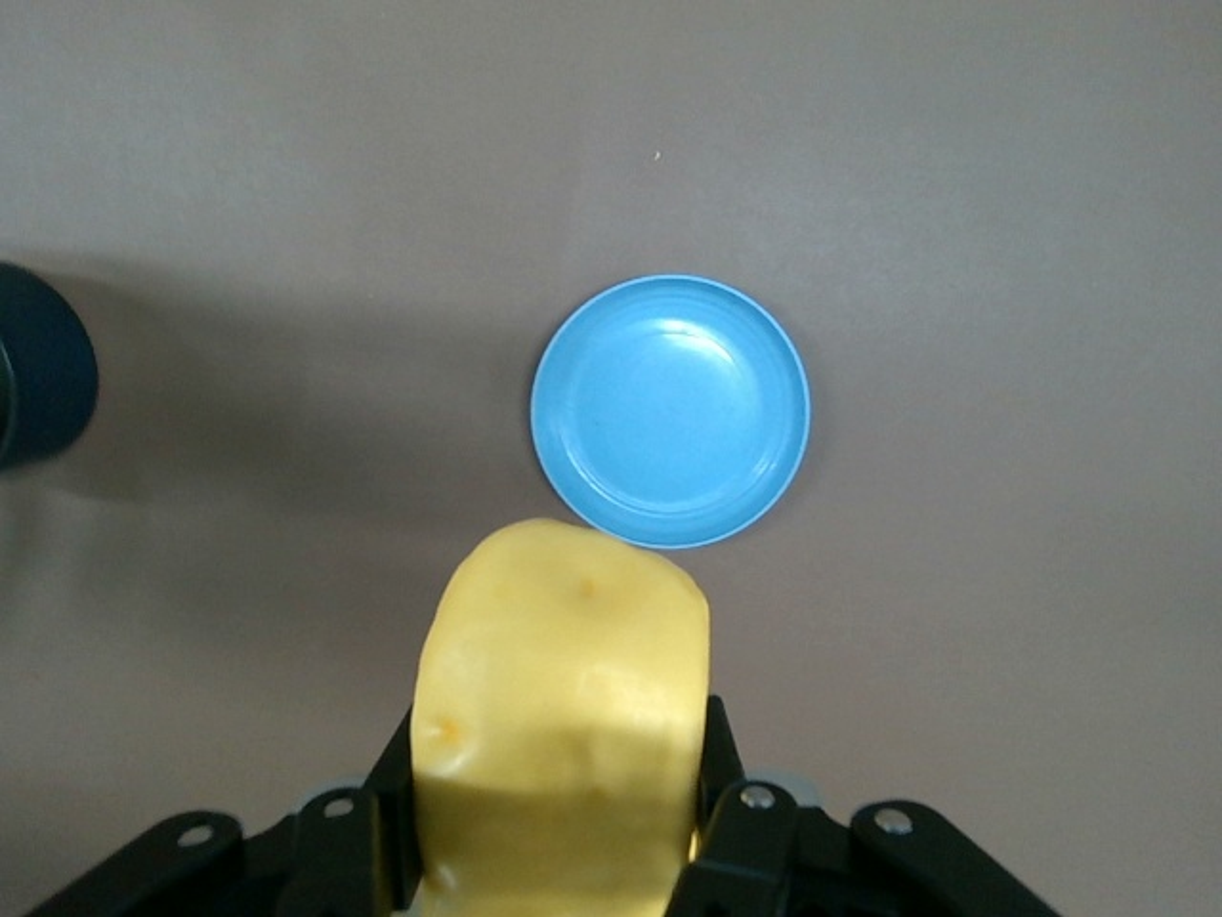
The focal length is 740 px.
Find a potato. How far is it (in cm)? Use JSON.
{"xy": [566, 736], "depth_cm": 12.4}
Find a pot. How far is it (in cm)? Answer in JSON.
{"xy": [39, 365], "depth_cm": 51.5}
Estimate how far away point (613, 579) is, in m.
0.141
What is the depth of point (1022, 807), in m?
0.601
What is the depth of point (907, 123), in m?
0.491
